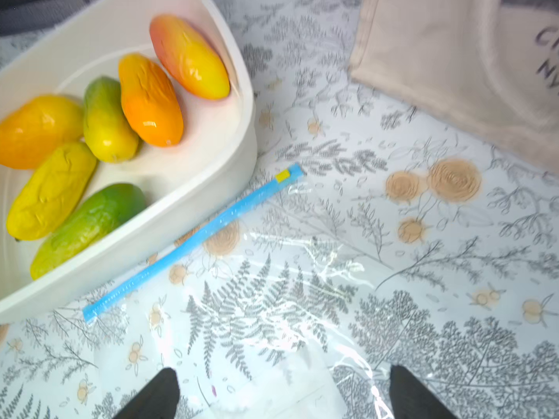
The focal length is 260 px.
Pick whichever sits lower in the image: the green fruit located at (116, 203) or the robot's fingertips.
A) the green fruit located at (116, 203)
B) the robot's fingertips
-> B
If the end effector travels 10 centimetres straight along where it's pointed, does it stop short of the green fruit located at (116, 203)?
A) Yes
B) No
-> A
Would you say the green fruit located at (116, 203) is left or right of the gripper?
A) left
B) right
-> A
